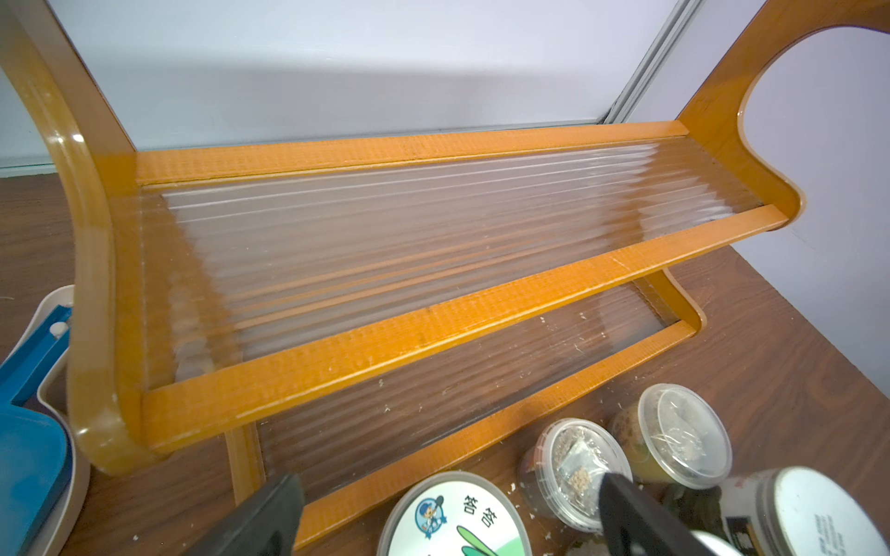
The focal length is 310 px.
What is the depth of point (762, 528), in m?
0.203
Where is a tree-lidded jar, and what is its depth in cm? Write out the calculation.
Pixel: (454, 525)
Endpoints: (390, 513), (518, 513)
Size in pixels = 518 - 390 = 128 px
True size ≈ 7.2 cm
Depth = focal length * true size / size in pixels = 310 * 7.2 / 128 = 17.4 cm
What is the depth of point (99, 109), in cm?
13.7
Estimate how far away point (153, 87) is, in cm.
35.5
